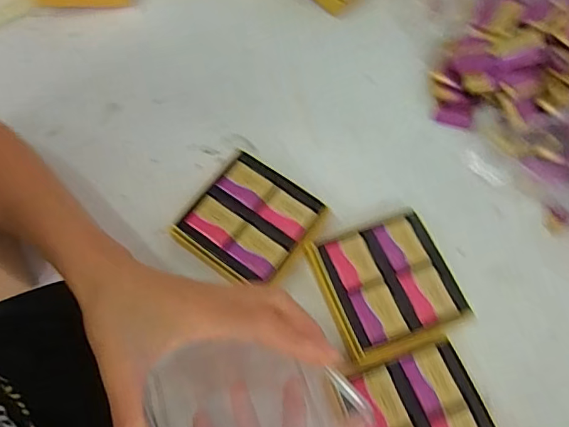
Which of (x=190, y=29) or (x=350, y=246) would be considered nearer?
(x=350, y=246)

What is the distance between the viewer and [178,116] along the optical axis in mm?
459

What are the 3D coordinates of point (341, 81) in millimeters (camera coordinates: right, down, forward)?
(58, -136, 487)

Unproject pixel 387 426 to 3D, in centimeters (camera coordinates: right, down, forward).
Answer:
(6.9, 14.5, 32.4)

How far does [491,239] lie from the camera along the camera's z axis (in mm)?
423

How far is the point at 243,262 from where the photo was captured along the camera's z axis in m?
0.37

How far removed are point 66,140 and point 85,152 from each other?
0.02m

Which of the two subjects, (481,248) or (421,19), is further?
(421,19)

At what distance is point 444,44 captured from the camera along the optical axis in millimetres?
496

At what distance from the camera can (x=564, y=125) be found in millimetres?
436

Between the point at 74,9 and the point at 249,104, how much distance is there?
0.23 metres

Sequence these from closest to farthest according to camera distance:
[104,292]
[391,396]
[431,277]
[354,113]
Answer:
[104,292] → [391,396] → [431,277] → [354,113]

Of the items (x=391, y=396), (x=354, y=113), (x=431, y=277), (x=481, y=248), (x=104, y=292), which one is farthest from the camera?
(x=354, y=113)

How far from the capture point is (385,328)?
0.36 m

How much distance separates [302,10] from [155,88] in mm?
184

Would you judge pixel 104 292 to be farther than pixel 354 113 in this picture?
No

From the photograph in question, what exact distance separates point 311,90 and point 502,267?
0.798 feet

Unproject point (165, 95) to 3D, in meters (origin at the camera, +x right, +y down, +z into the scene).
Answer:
(-0.120, -0.120, 0.466)

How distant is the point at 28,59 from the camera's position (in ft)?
1.57

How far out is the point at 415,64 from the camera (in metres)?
0.49

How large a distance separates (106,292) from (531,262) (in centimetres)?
34.6

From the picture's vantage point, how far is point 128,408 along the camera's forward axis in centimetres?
24.5

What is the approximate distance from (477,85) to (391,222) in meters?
0.18
